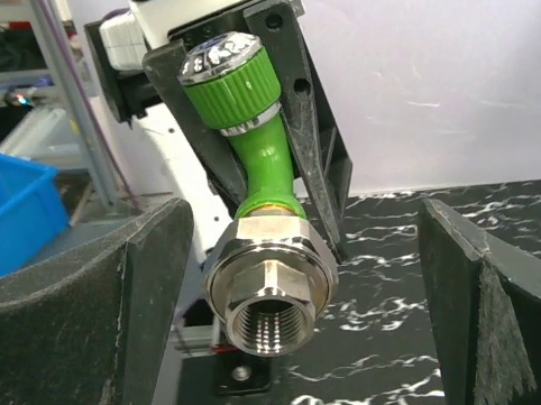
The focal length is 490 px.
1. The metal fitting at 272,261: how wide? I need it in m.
0.038 m
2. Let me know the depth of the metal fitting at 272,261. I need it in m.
0.142 m
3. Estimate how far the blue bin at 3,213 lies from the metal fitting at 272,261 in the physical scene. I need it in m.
0.721 m
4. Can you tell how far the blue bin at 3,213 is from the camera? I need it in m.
0.699 m
